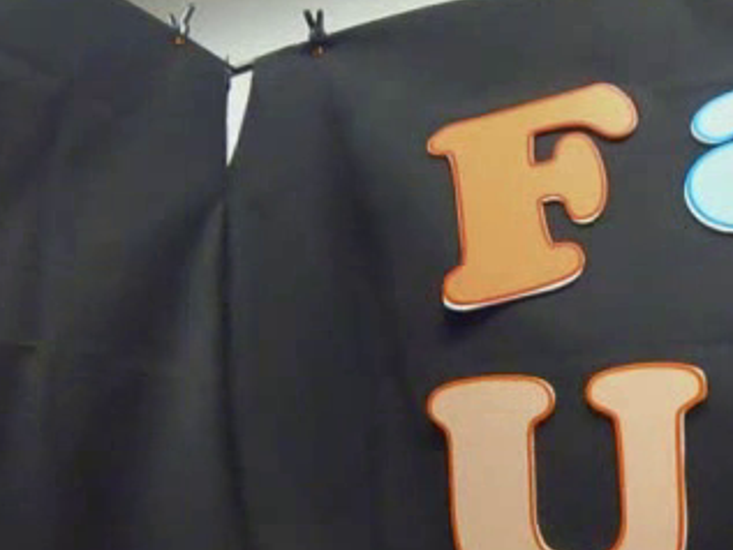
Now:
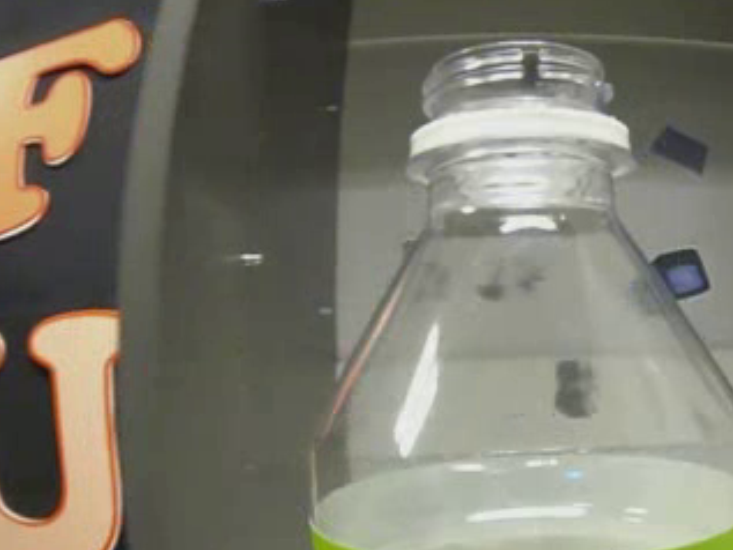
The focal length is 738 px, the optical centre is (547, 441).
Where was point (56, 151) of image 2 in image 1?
[582, 210]
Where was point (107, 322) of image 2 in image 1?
[681, 375]
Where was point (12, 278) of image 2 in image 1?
[549, 330]
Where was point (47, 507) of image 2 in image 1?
[598, 547]
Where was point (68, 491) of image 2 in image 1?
[626, 532]
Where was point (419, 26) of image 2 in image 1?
out of view
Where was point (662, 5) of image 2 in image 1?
out of view
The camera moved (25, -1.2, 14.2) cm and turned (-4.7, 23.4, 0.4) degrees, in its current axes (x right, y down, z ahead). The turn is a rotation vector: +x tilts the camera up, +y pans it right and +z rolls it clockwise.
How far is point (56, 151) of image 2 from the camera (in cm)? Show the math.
In image 1: (582, 210)
Lens distortion: too large to triangulate
Depth ≈ 63.0 cm
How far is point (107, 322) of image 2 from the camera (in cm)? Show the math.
In image 1: (681, 375)
Lens distortion: too large to triangulate
Depth ≈ 63.7 cm
